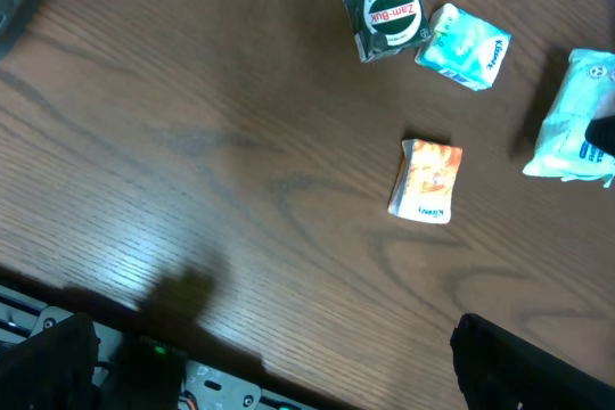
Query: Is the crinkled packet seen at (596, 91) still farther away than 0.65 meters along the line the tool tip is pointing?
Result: No
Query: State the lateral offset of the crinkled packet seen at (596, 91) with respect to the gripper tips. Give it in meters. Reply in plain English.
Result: The side-to-side move that centers the gripper on the crinkled packet seen at (596, 91) is 0.297 meters to the right.
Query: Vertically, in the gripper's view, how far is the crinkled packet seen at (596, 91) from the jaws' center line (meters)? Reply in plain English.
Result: Measured in the wrist cam image, the crinkled packet seen at (596, 91)'s vertical distance from the end effector's aim line is 0.019 meters up.
